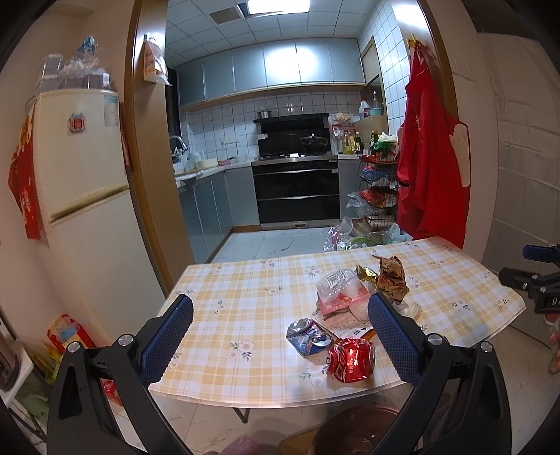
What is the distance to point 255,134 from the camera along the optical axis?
256.6 centimetres

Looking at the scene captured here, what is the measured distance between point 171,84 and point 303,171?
82.92 inches

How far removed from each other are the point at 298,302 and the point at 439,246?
68.7 cm

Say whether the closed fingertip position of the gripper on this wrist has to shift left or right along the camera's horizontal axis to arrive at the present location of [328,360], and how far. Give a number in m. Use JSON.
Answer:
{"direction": "right", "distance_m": 0.099}

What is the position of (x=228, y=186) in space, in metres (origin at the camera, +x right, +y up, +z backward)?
(-0.551, 0.509, -2.289)

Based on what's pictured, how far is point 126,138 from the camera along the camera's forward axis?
78.6 centimetres

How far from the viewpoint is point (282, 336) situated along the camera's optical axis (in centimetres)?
48.9

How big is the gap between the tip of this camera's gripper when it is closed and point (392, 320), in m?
0.071

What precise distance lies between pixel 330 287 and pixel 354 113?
2578mm

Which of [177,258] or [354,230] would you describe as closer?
[177,258]

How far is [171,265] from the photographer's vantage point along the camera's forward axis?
1.108 m

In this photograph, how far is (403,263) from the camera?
703 millimetres

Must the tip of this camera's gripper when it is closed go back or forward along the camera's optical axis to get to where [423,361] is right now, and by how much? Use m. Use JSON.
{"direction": "back", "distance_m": 0.071}

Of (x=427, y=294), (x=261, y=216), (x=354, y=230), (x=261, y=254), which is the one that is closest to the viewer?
(x=427, y=294)

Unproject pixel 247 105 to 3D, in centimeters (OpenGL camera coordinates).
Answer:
(-40.4, 164.4, -242.2)

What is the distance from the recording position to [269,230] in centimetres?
246.4

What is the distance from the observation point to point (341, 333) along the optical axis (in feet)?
1.418

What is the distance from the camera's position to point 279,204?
7.686 ft

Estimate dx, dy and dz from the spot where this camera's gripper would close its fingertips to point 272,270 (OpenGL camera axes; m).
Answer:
(-0.021, -0.105, -0.653)

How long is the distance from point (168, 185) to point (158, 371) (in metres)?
1.238

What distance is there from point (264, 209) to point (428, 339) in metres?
2.343

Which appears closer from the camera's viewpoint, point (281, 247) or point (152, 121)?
point (152, 121)

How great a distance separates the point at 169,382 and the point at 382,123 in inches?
85.65

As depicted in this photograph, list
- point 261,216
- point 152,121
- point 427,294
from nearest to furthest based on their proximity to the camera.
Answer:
point 427,294, point 152,121, point 261,216

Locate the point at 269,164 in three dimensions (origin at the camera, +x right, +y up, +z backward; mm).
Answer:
(-95, 709, -2160)

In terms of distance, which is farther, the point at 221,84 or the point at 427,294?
the point at 221,84

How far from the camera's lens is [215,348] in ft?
1.512
